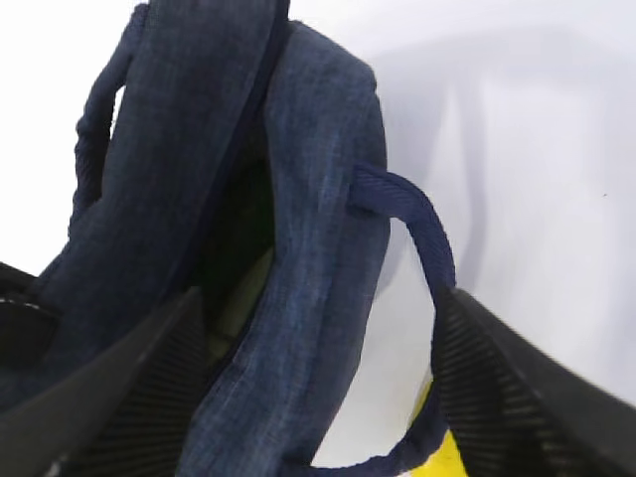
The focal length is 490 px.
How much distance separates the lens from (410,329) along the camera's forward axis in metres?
0.33

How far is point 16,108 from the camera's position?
0.41 m

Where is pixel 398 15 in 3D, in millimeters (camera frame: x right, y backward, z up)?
(60, -376, 157)

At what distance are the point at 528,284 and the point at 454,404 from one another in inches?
9.58

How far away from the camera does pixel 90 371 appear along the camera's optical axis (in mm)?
83

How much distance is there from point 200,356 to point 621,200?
30.9cm

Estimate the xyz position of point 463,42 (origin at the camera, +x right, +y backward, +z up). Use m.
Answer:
(0.106, -0.362, 0.132)

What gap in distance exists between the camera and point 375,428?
0.33 metres

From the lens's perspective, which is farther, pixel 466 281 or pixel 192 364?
pixel 466 281

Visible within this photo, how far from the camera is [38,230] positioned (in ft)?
1.29

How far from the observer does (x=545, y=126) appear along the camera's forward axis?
0.34 m

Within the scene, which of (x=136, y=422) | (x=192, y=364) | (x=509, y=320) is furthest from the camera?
(x=509, y=320)

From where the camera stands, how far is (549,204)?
1.087 feet

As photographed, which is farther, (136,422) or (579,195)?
(579,195)

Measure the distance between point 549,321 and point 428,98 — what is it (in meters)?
0.17

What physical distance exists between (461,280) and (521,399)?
267 millimetres

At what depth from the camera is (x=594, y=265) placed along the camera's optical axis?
31.9 cm

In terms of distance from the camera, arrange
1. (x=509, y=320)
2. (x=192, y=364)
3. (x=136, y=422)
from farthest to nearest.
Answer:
(x=509, y=320)
(x=192, y=364)
(x=136, y=422)

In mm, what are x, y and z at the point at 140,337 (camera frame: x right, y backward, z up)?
(-34, -94, -22)

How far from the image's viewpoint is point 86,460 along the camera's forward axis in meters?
0.06

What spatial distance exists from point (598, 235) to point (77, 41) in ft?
1.42

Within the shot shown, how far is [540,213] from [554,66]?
0.349 feet

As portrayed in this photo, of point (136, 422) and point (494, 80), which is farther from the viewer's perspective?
point (494, 80)
